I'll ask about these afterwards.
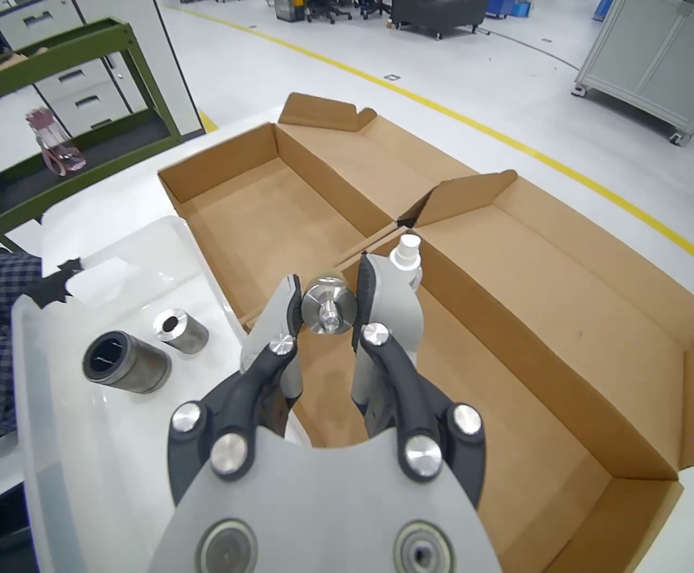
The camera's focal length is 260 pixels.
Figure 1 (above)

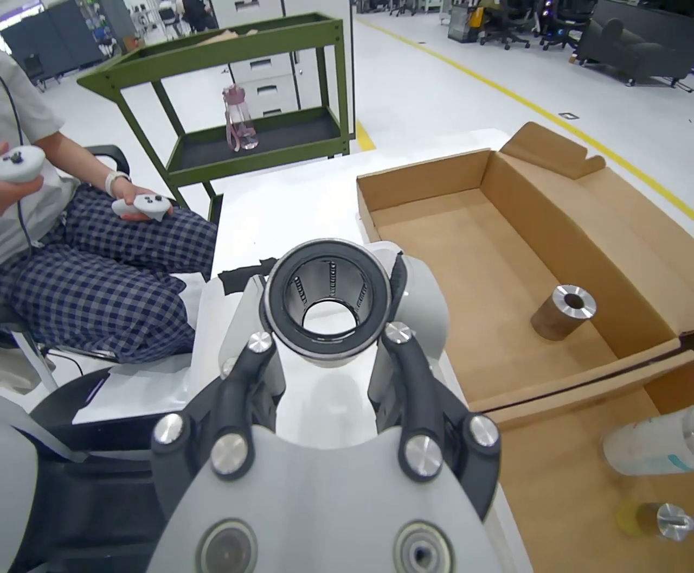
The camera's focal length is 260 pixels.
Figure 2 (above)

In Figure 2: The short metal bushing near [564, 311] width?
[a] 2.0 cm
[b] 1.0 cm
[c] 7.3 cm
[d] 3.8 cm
d
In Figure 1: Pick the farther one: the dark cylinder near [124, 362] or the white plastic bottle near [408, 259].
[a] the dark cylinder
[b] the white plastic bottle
a
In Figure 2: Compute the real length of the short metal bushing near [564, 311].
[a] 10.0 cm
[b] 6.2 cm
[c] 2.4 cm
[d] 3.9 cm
b
